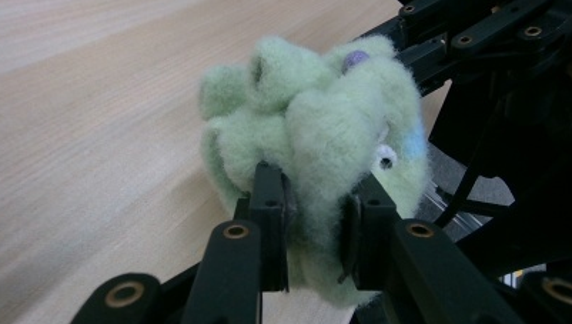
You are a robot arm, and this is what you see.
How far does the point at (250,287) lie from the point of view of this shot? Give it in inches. 2.1 inches.
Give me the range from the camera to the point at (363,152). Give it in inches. 3.2 inches.
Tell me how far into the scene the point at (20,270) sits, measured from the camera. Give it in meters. 0.105 meters.
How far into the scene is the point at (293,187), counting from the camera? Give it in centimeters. 9.1 centimeters.
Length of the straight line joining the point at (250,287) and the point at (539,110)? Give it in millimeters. 236 millimeters.
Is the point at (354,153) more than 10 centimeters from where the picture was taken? No.
